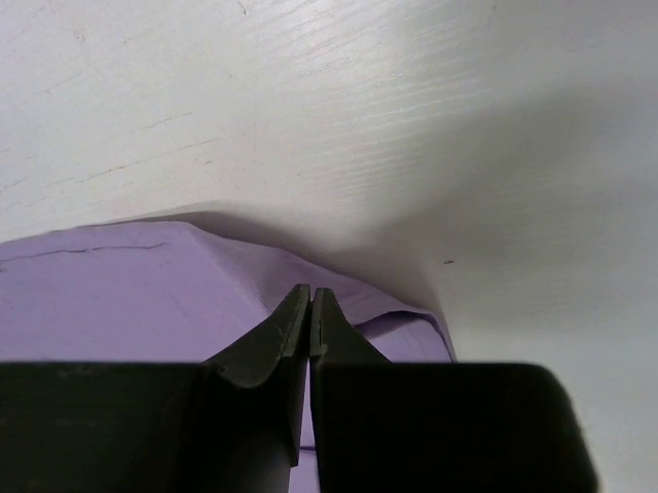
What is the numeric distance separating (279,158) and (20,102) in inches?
5.52

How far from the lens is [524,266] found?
6.85 inches

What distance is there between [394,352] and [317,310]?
0.113 m

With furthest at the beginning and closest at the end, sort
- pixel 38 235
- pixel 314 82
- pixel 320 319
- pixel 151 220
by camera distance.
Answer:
pixel 38 235 → pixel 151 220 → pixel 314 82 → pixel 320 319

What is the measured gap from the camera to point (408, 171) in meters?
0.164

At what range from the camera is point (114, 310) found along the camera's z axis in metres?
0.287

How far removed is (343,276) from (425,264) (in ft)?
0.135

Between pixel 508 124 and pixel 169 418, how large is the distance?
0.148m

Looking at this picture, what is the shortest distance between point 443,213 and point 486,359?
0.092m

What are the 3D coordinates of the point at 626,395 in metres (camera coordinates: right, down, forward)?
(0.150, 0.072, 0.201)

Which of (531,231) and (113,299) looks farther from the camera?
(113,299)

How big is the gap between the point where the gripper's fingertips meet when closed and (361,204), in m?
0.052

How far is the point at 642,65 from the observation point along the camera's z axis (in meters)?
0.123

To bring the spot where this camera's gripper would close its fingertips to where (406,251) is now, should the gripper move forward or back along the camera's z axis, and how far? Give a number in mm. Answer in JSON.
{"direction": "forward", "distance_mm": 37}

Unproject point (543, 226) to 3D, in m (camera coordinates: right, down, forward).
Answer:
(0.086, -0.011, 0.161)

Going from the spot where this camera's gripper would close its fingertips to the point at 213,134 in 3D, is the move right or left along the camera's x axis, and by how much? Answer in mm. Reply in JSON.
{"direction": "left", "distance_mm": 45}

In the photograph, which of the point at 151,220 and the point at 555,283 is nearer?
the point at 555,283

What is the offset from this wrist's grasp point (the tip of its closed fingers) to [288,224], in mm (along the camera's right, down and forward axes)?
(-14, -30, 48)

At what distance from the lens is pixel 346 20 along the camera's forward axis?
0.138 m

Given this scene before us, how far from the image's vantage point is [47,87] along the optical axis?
0.191 meters

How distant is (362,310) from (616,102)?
0.422 ft

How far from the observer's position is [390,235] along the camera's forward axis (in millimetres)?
184

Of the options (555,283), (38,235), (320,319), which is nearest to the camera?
(320,319)

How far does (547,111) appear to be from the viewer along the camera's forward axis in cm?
13.7

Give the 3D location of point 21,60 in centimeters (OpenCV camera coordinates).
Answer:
(-14.4, -9.0, 18.6)

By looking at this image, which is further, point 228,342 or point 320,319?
point 228,342

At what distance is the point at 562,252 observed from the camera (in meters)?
0.165
